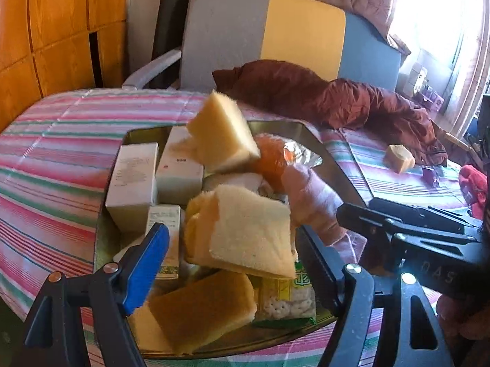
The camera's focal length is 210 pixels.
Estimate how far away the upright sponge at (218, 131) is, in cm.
23.1
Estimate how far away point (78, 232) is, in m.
0.207
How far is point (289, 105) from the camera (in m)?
0.410
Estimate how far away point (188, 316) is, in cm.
12.4
